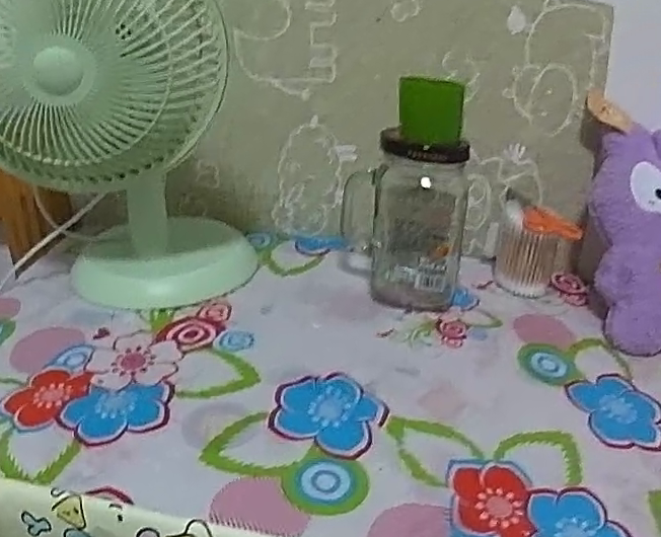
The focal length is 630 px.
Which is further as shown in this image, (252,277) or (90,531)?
(252,277)

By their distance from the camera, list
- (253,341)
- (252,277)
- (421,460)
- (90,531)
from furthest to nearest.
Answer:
(252,277) → (253,341) → (421,460) → (90,531)

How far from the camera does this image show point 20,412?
0.372 meters

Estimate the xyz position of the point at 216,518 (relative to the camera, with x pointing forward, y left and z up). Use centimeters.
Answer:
(30.3, 5.8, -13.0)

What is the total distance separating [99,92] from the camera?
1.280ft

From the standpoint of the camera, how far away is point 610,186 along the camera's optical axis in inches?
20.93

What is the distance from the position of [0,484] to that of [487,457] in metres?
0.281

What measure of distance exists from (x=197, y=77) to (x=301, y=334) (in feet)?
0.678

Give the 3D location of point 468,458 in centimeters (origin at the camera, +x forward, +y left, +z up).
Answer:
(36.3, -8.7, -11.0)

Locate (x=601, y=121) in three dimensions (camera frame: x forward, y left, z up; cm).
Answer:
(54.8, -26.1, 15.3)

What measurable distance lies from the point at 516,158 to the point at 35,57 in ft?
1.451

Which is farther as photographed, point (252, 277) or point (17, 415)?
point (252, 277)

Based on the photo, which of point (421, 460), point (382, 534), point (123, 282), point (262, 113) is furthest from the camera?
point (262, 113)

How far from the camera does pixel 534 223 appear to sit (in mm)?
527

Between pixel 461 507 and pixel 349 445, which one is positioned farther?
pixel 349 445

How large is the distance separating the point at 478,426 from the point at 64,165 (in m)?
0.340

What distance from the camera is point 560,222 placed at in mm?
535

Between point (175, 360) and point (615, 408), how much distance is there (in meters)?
0.329

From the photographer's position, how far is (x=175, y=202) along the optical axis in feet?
2.190

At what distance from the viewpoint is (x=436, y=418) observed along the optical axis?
39.6cm

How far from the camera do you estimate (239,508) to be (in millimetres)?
312

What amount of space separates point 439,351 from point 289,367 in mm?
119

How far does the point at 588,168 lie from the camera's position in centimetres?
59.9
